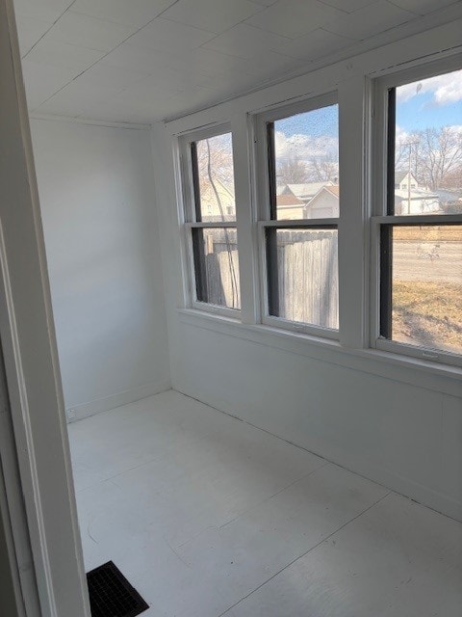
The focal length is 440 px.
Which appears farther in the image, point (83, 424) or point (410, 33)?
point (83, 424)

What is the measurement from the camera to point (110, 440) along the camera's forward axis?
325cm

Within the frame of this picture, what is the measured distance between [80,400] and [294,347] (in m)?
1.87

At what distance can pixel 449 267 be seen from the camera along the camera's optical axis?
2141mm

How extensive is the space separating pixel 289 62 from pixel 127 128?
1662 millimetres

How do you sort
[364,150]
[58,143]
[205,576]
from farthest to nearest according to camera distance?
1. [58,143]
2. [364,150]
3. [205,576]

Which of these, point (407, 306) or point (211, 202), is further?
point (211, 202)

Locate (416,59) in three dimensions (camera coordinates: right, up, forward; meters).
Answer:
(0.84, 1.13, 2.02)

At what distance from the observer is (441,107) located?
205cm

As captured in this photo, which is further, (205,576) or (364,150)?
(364,150)

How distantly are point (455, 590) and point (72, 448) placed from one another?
2465 millimetres

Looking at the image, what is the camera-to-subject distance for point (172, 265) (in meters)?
3.84

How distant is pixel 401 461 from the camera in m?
2.40

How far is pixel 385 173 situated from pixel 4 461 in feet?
7.18

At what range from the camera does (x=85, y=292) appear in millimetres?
3529

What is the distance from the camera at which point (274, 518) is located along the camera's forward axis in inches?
90.7

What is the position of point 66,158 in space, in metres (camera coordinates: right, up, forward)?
(-1.23, 1.12, 3.31)

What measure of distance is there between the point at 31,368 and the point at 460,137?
81.9 inches

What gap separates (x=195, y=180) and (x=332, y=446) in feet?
7.47

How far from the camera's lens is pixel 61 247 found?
3.36 m

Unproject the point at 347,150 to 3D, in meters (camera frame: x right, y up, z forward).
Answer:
(0.62, 0.84, 2.36)

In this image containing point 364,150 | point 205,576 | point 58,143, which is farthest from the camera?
point 58,143

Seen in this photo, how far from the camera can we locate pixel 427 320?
226cm
